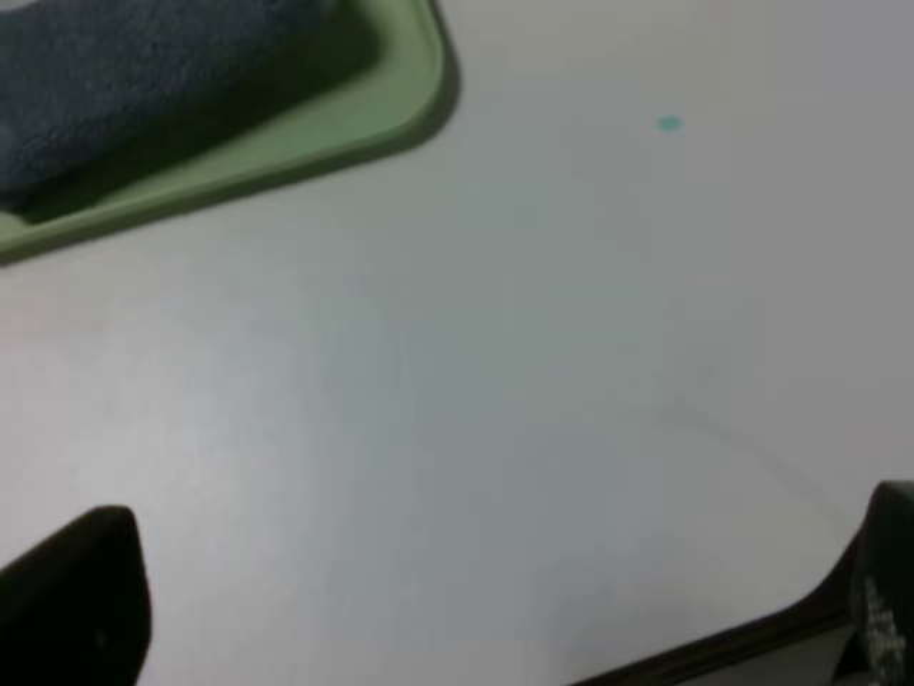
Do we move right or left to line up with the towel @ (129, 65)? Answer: Left
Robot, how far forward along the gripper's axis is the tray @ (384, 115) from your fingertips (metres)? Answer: 0.264 m
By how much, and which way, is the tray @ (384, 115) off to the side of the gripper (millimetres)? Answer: Left: 35 mm
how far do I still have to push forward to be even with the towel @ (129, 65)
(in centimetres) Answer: 23.4 cm
